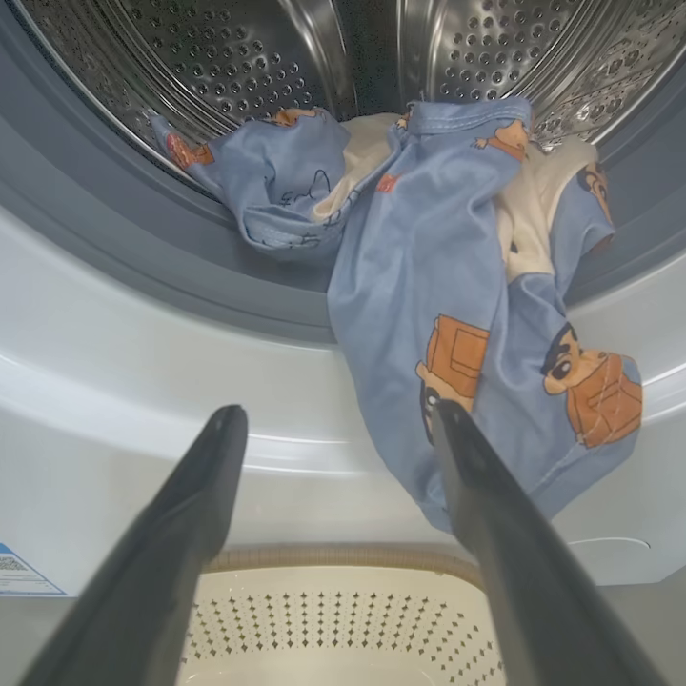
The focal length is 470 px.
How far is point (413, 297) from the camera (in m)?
0.172
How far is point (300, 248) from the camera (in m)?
0.194
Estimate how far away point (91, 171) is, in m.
0.186
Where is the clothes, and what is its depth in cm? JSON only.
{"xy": [429, 276], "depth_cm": 16.9}
